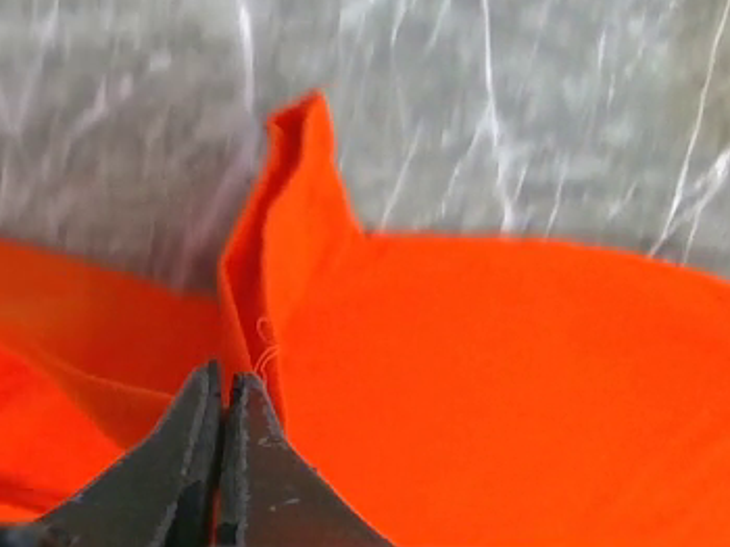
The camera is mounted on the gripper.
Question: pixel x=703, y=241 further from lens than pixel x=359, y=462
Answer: yes

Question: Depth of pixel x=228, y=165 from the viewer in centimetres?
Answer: It's roughly 29.1cm from the lens.

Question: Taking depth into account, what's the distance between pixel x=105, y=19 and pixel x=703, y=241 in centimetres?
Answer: About 32.3cm.

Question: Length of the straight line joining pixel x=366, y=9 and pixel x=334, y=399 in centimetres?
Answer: Around 15.3cm, point to point.

